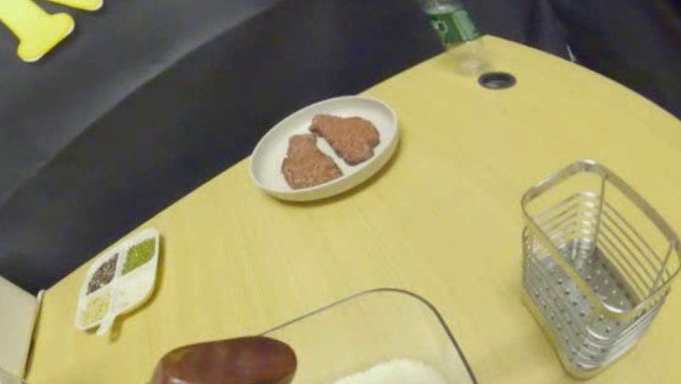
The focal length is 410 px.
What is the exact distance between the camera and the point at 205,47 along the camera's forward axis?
59.5 centimetres

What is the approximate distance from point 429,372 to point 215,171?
1.801 feet

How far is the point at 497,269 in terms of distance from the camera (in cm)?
29.9

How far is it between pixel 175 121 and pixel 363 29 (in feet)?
1.28

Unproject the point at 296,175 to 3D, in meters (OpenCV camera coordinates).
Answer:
(-0.054, -0.022, 0.498)

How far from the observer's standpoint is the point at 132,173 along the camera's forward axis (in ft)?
2.04

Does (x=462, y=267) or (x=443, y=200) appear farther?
(x=443, y=200)

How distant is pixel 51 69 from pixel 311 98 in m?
0.45

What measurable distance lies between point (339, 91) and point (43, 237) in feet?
2.09

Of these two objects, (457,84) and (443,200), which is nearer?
(443,200)

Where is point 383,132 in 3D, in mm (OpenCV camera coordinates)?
(58, -85, 501)

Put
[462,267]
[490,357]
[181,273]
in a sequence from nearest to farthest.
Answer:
[490,357] < [462,267] < [181,273]

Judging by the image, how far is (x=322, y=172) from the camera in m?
0.48

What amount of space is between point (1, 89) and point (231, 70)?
0.40 m

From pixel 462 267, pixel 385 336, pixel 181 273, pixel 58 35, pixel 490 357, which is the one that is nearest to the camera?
pixel 490 357

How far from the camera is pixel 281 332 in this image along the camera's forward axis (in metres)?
0.32

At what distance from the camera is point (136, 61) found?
56.4 cm

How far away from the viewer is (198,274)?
0.43 metres

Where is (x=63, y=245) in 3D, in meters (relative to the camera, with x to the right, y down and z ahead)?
(-0.517, 0.097, 0.608)

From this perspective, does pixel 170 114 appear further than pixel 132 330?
Yes

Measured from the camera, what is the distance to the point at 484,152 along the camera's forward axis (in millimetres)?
414

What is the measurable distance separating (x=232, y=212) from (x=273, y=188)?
7.6cm

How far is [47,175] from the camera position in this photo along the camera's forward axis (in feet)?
1.83
